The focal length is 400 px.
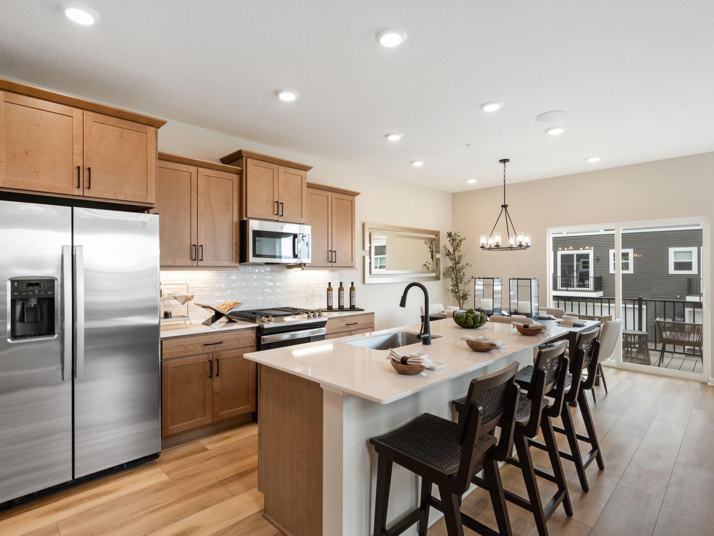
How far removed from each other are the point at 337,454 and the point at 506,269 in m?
5.50

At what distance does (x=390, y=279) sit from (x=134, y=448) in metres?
3.99

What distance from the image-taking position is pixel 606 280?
5.83 meters

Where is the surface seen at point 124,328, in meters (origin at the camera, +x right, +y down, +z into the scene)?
(-1.58, 0.41, 2.63)

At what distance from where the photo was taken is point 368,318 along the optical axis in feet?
15.9

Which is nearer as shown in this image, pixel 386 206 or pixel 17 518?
pixel 17 518

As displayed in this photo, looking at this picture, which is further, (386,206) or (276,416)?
(386,206)

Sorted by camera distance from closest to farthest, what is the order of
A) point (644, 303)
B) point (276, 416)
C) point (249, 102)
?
point (276, 416) → point (249, 102) → point (644, 303)

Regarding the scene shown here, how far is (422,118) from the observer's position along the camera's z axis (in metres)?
3.66

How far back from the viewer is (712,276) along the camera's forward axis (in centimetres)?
492

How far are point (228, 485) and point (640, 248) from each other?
5.76m

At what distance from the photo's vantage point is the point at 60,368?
2379 mm

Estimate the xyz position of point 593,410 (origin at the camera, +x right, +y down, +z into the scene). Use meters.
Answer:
(2.33, 1.40, 4.04)

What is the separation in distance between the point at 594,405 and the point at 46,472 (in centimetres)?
469

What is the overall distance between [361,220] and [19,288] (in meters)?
3.99

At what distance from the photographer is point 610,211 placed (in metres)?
5.63

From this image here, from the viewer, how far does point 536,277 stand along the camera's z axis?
20.6 ft

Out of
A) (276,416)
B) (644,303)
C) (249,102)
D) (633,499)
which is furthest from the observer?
(644,303)

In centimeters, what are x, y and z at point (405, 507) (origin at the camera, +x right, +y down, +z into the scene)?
(26, 128, 215)

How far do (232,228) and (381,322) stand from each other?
278 centimetres

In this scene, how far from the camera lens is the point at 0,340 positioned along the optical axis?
7.14ft

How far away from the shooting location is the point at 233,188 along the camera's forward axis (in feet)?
12.4

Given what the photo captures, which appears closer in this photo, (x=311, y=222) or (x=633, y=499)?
(x=633, y=499)
